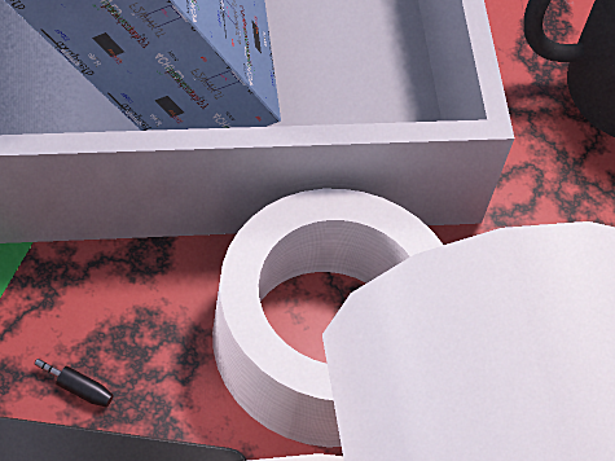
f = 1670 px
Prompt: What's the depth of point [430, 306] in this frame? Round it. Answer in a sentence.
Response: Point [430, 306] lies at roughly 42 cm from the camera.

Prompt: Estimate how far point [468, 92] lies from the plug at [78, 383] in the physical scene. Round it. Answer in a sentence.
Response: The distance separating the plug at [78, 383] and point [468, 92] is roughly 23 cm.

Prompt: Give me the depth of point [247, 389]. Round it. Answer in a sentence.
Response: Point [247, 389] lies at roughly 75 cm from the camera.

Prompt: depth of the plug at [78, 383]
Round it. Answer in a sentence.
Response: Measured from the camera, the plug at [78, 383] is 76 cm away.

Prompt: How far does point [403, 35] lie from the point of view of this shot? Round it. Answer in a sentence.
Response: The camera sees point [403, 35] at a depth of 89 cm.

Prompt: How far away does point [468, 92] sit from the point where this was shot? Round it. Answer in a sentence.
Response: From where the picture was taken, point [468, 92] is about 81 cm away.

